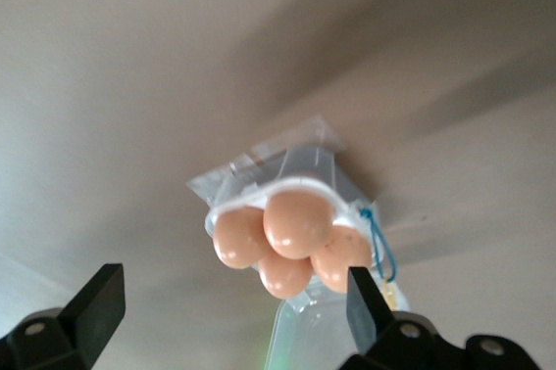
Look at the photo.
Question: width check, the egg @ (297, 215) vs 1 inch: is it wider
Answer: yes

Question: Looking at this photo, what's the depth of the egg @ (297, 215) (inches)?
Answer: Roughly 8.7 inches.

